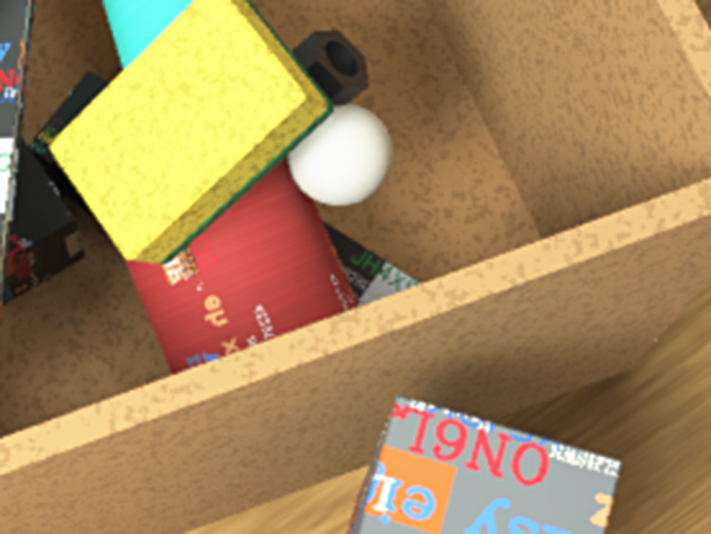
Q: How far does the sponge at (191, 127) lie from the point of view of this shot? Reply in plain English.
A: Maybe 57.6 centimeters.
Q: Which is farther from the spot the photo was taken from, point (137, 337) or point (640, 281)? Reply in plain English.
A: Point (137, 337) is the farther one.
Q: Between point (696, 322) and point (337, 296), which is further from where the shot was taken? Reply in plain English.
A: That's point (696, 322).
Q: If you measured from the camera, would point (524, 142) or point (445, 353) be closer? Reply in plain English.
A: Point (445, 353) sits closer.
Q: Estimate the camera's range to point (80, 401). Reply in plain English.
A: Depth: 71.1 centimeters.
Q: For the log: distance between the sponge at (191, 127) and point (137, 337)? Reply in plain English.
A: Around 17.3 centimeters, point to point.
